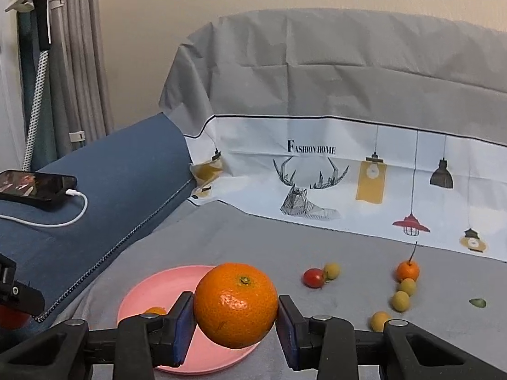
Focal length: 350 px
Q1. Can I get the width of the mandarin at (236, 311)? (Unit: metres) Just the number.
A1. 0.03

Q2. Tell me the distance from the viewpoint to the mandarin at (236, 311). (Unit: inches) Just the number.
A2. 5

